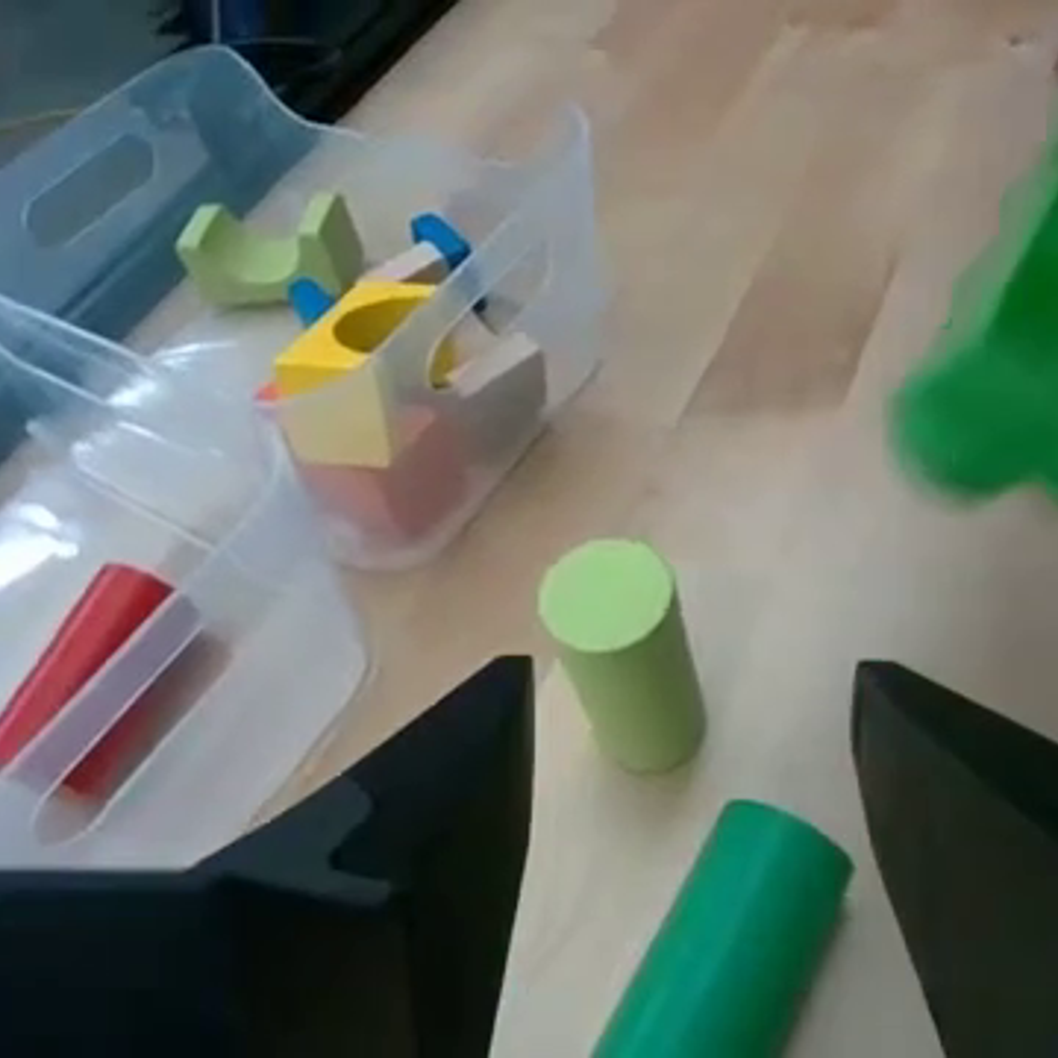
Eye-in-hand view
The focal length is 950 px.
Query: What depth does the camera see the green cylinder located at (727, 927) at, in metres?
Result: 0.186 m from the camera.
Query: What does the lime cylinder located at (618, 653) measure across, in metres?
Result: That'd be about 0.026 m.
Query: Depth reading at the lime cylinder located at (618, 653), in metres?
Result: Close to 0.194 m.
